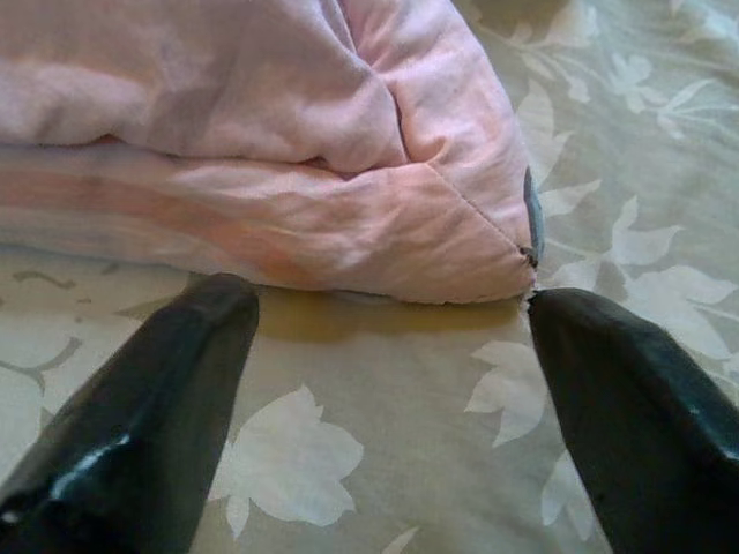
Taking depth into account, what's the distance between the surface at (596,120) and the surface at (202,64)?
~171 millimeters
depth of the surface at (487,109)
~158 millimeters
Camera distance of the surface at (184,227)?
~135 millimeters
What depth would a depth sensor at the camera report for the surface at (596,120)?
~206 millimeters
What distance separates the surface at (72,208) from the camera?
~129 millimeters
Tell me how far it is between the surface at (504,499) and the surface at (184,227).
~139 millimeters
